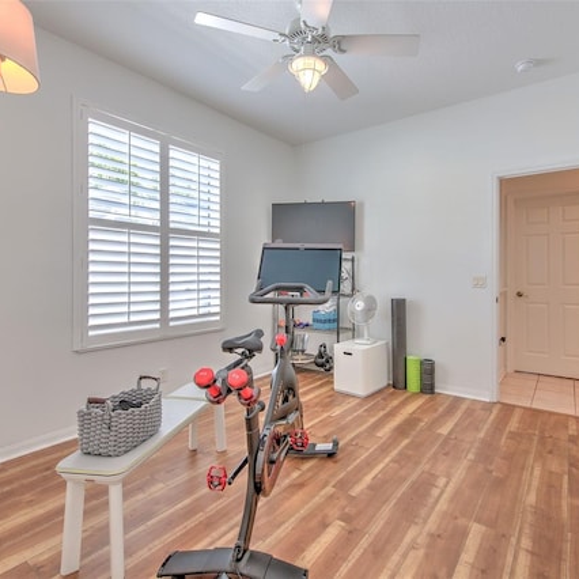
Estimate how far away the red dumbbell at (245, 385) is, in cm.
122.7
